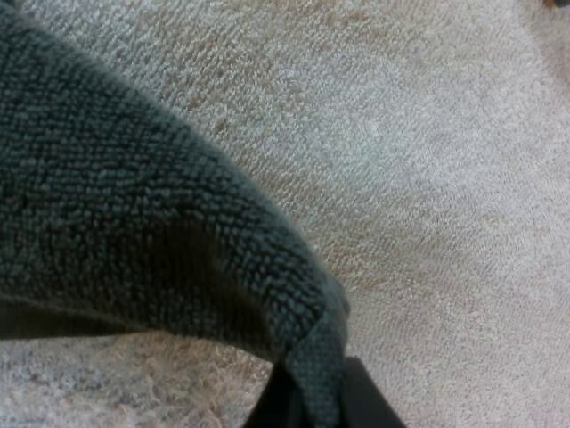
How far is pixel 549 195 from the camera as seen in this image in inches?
10.87

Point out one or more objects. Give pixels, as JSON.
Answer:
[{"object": "towel", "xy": [134, 222]}]

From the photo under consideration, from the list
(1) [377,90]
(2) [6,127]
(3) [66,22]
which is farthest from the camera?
(1) [377,90]

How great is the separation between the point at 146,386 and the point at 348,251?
4.00 inches

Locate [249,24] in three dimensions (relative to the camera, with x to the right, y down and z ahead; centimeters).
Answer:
(-1.7, -7.9, 21.9)

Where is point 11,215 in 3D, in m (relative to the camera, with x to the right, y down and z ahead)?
(-0.077, -0.002, 0.150)

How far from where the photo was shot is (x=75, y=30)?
0.199m

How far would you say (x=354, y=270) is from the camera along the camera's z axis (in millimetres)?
245

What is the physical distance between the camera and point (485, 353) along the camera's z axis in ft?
0.896

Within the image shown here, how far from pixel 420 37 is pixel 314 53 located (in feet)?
0.170

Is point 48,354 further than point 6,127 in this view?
Yes

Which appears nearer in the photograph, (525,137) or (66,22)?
(66,22)

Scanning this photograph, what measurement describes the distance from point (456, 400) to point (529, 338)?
0.051m

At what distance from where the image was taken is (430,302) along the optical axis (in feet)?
0.851

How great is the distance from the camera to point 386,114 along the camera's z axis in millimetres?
242

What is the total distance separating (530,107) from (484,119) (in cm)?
2.7

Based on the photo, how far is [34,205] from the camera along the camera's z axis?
0.149m

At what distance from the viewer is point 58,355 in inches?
8.10
